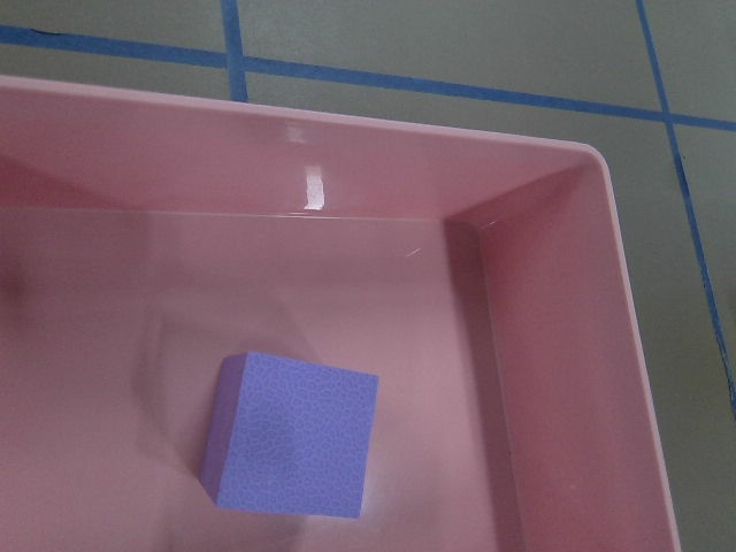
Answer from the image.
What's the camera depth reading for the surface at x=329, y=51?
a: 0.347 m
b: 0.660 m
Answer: a
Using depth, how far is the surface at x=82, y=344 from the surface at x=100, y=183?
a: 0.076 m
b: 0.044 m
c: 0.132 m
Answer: a
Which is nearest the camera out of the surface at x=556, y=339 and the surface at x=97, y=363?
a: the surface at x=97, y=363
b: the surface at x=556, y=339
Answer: a
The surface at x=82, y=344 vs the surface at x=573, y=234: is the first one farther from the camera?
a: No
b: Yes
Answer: a
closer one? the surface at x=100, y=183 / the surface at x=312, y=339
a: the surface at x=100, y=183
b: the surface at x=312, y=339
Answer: a
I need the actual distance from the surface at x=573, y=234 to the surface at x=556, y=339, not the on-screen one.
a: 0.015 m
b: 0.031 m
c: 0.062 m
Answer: c
